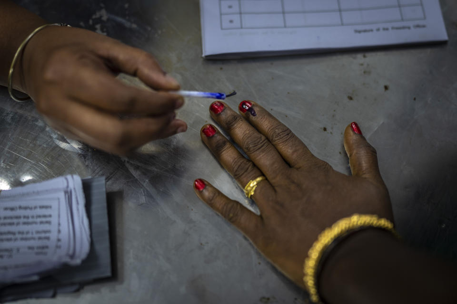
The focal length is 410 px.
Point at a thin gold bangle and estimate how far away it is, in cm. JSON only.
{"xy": [17, 57], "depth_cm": 31.8}
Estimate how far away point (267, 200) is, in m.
0.339
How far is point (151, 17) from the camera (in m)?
0.410
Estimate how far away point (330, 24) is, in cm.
40.4
